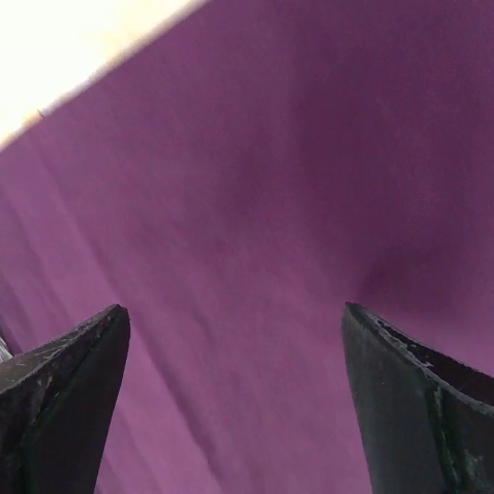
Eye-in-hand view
**The purple cloth near column 405, row 155 is on the left or the right of the end effector?**
Right

**fingertips to the purple cloth near column 405, row 155, forward component along the gripper's pointing direction only?**
1 inch

